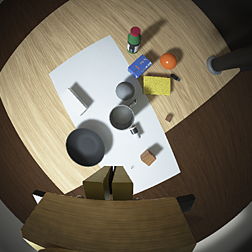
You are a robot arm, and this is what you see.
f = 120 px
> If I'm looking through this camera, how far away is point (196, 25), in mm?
385
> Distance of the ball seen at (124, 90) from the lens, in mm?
386
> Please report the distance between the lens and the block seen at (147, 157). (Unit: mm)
457
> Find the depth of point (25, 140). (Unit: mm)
488
